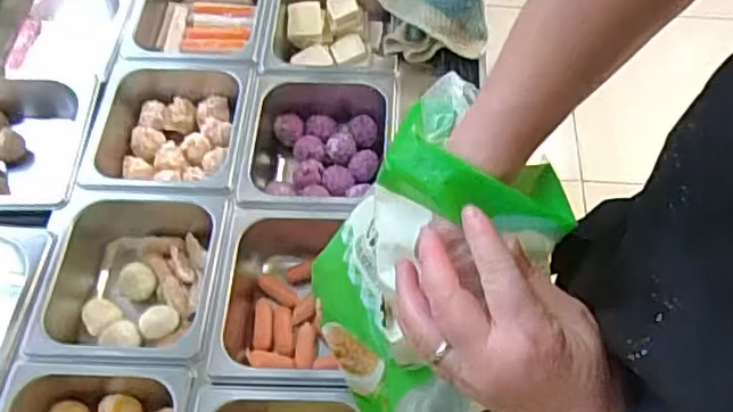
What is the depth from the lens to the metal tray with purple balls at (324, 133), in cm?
74.0
